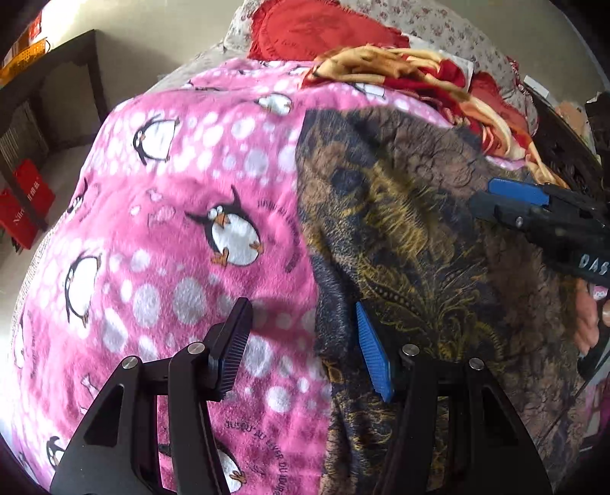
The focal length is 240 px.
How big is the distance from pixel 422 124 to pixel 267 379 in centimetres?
20.7

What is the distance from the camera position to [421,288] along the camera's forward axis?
0.135m

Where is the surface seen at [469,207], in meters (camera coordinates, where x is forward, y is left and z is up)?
(0.155, -0.138, 0.035)

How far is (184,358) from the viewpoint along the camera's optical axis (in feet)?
0.233

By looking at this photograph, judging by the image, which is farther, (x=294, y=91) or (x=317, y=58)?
(x=317, y=58)

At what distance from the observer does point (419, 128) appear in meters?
0.149

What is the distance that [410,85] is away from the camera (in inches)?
8.38

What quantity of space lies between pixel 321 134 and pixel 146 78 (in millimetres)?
1411

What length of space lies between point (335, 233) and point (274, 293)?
0.050 metres

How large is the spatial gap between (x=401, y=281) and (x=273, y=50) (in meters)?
0.624

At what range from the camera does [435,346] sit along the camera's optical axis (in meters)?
0.126

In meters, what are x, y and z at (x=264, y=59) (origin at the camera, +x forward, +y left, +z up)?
(0.447, 0.093, 0.481)

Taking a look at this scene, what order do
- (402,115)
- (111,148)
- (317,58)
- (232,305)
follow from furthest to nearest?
1. (317,58)
2. (111,148)
3. (402,115)
4. (232,305)

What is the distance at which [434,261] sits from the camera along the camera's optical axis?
0.145 m

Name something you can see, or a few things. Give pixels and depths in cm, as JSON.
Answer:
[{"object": "red-and-yellow cloth", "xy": [419, 76], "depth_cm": 20.9}, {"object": "pink penguin blanket", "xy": [183, 213], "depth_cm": 13.5}, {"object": "dark patterned garment", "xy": [411, 236], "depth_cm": 14.4}]

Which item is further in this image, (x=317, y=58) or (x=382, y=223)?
(x=317, y=58)

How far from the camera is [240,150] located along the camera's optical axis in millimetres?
160

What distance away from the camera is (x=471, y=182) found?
0.526 feet
